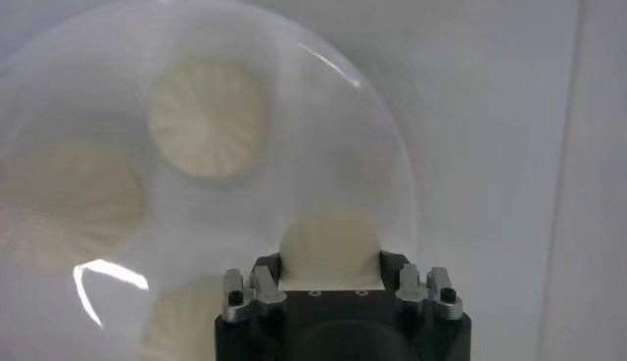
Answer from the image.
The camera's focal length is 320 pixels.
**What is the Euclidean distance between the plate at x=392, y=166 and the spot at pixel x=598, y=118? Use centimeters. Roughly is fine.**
roughly 24 centimeters

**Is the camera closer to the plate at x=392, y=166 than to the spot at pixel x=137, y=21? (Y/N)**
N

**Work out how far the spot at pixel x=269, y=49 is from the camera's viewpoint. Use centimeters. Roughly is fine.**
roughly 22 centimeters

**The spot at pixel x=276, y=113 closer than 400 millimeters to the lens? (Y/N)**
Y

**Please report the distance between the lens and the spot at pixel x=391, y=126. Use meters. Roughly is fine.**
roughly 0.24 meters

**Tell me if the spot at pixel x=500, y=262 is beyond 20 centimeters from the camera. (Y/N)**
Y

